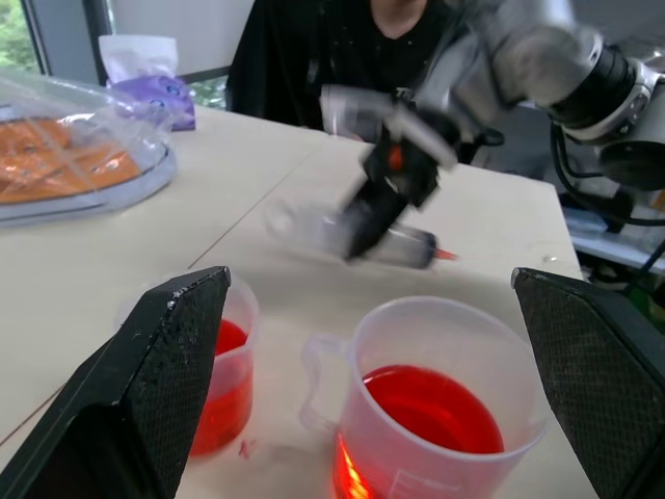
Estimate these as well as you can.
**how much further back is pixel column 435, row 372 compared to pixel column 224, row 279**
My estimate is 0.142 m.

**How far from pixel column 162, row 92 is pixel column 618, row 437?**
Looks like 0.672 m.

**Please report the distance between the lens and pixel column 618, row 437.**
It's about 0.065 m away.

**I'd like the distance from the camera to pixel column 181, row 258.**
I'd say 0.386 m.

